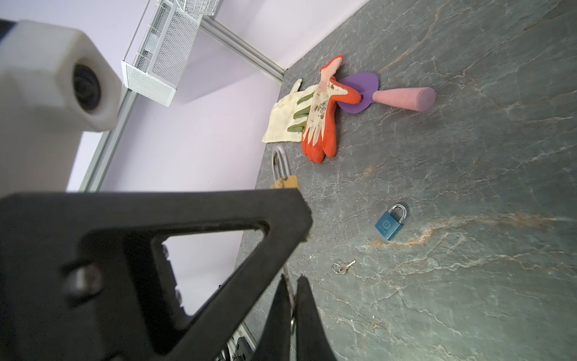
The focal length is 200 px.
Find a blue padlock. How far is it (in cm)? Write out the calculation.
Pixel: (387, 224)
Opposite edges: (381, 233), (404, 207)
Size in pixels = √((404 - 381)² + (233 - 207)²) = 35 px
Actual size ≈ 4.2 cm
Depth = focal length × actual size / size in pixels = 200 × 4.2 / 35 = 24.0 cm
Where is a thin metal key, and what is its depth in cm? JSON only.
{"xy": [341, 268], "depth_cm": 30.0}
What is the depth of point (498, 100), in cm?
20.7
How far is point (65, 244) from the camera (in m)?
0.05
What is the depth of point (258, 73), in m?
0.73
